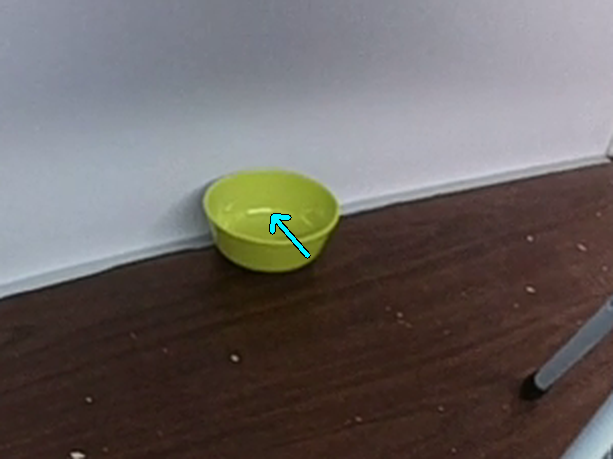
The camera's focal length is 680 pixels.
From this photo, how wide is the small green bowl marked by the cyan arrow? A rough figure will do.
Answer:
111 mm.
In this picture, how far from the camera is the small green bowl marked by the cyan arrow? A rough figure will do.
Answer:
607 mm.
